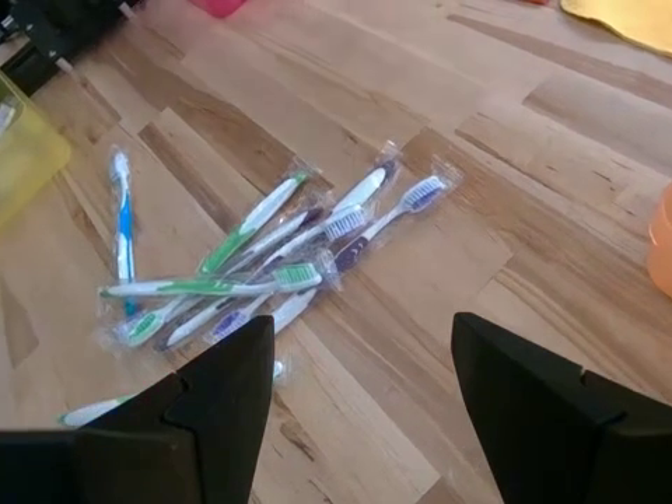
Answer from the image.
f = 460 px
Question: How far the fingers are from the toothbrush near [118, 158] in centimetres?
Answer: 42.9cm

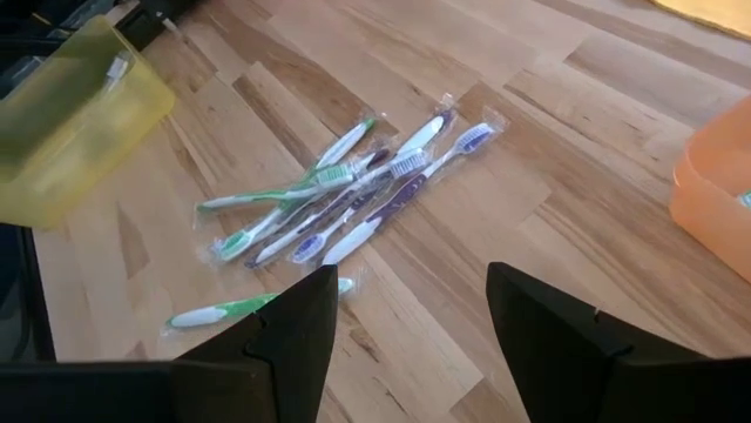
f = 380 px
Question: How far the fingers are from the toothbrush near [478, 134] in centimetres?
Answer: 22.6cm

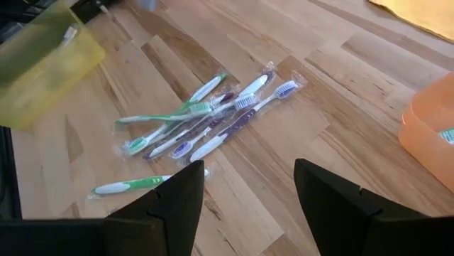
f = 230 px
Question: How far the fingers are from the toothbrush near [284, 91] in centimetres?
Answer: 22.2cm

